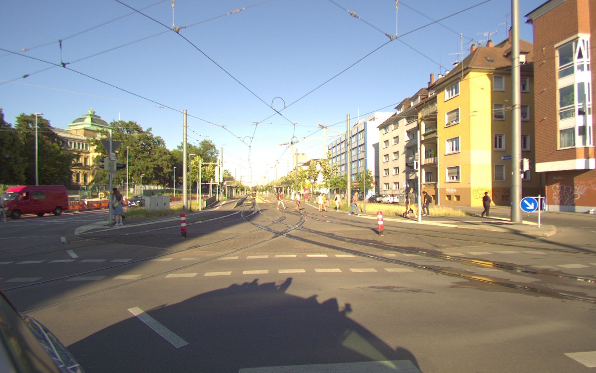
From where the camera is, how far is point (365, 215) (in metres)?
22.1

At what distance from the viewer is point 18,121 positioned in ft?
253

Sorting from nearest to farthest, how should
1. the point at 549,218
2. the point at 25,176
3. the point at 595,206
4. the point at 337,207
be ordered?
the point at 549,218 < the point at 595,206 < the point at 337,207 < the point at 25,176

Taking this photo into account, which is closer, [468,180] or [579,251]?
[579,251]

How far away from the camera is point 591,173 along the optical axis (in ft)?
76.8

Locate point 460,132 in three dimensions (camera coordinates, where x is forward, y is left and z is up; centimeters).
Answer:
(3571, -1931, 590)

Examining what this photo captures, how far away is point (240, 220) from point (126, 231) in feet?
21.4

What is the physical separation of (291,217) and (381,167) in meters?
47.5

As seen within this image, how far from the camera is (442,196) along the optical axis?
3897 cm

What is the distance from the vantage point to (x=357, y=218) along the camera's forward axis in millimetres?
18331

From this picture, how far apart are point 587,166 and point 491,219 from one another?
1130 centimetres

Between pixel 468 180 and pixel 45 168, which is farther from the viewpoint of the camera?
pixel 45 168

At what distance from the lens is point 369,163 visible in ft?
236

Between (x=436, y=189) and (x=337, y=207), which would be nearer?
(x=337, y=207)

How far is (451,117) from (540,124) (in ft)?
38.4

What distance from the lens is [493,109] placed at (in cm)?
3458

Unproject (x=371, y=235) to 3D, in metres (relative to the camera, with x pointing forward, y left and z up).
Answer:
(11.15, -2.81, -1.75)

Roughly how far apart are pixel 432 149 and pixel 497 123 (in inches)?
448

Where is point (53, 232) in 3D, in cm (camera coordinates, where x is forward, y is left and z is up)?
(1347, 1041, -198)

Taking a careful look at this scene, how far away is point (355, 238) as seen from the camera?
34.6ft

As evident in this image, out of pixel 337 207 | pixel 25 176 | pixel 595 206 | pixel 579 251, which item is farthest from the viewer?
pixel 25 176

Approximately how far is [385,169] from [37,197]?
177 feet

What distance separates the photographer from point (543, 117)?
26169mm
